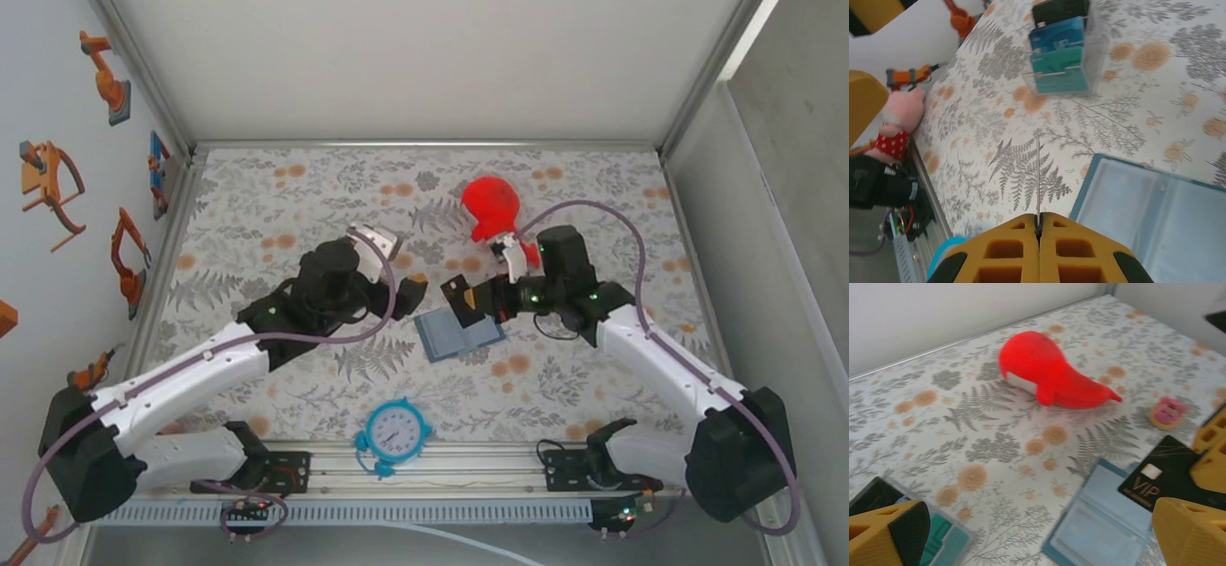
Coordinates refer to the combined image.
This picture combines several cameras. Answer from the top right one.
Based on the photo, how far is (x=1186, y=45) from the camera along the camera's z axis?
26.4 centimetres

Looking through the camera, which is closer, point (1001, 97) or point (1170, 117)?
point (1170, 117)

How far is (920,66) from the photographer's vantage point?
2.172 feet

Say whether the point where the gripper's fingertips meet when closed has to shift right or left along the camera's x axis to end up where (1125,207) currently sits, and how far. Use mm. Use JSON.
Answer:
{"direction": "right", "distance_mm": 88}

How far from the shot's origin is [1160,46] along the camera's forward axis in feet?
0.93

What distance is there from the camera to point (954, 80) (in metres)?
0.57

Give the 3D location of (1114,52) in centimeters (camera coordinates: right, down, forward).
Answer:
(10.5, -12.2, 31.9)

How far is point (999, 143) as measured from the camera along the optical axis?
389 mm

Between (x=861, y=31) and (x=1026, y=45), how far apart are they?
0.31 metres

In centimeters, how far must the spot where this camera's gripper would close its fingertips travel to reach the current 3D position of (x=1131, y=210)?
16.7

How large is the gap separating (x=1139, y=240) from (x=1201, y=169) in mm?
87

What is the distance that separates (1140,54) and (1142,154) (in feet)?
0.44

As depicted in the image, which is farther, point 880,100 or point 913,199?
point 913,199

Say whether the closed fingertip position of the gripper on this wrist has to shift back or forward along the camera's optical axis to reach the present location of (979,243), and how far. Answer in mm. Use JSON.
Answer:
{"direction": "back", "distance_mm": 26}

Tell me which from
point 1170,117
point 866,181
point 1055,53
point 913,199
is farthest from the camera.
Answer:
point 913,199

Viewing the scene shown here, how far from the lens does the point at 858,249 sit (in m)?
0.53

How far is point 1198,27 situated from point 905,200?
540 mm

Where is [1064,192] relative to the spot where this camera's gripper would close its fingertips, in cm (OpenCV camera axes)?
(3.2, 2.9, 19.3)

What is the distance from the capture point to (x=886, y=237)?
48.5cm

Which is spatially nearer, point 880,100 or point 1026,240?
point 1026,240

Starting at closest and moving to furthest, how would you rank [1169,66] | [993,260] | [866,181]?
[993,260] → [1169,66] → [866,181]

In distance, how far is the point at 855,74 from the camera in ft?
0.31

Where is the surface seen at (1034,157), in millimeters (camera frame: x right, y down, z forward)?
(-6, 23, 335)

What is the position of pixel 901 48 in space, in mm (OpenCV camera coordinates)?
(-364, -247, 614)

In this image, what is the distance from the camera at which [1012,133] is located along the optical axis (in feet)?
1.25

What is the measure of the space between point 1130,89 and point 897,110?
19.62 inches

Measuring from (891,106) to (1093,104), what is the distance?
46.4cm
